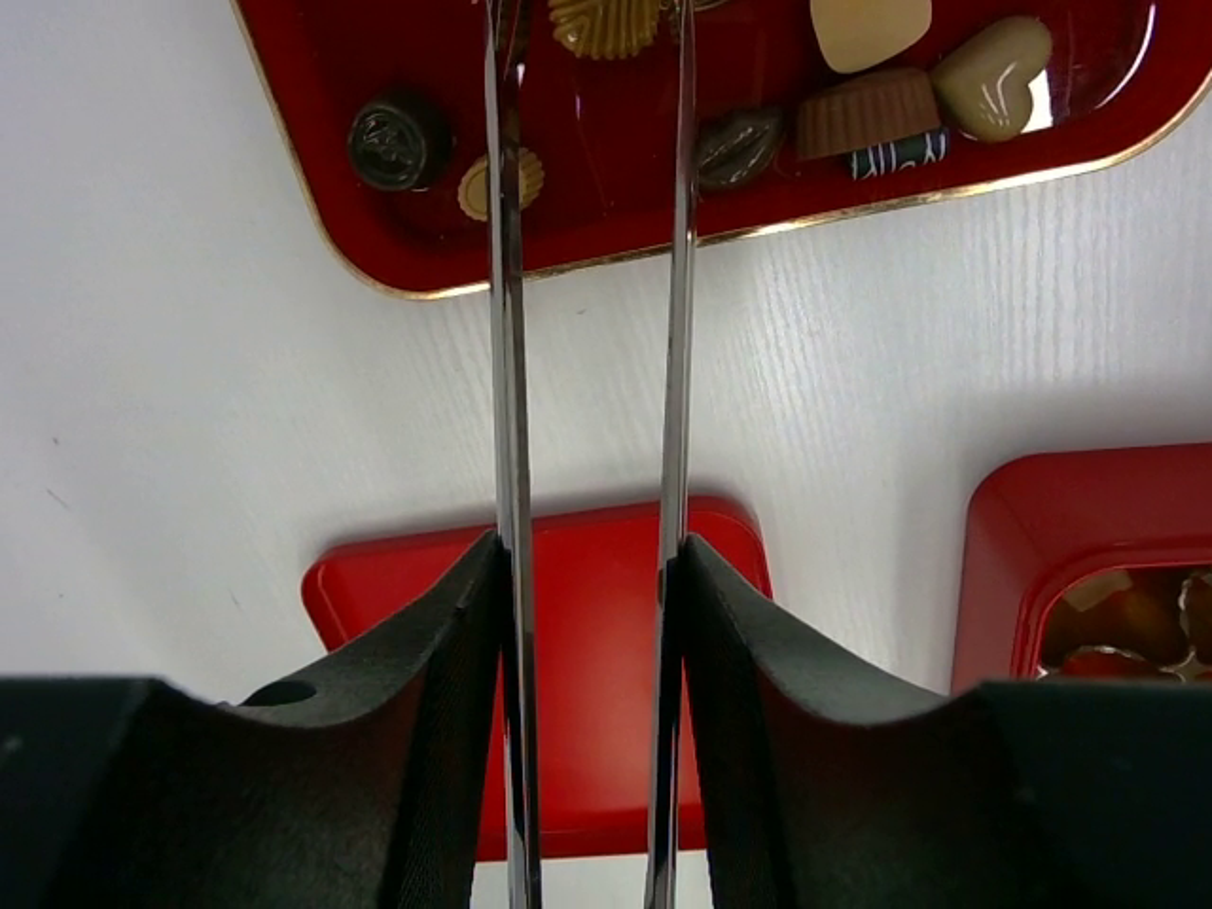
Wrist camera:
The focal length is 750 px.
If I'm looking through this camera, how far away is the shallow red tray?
21.2 centimeters
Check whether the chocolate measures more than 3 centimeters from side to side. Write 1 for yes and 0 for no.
0
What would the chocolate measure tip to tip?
3.5 centimeters
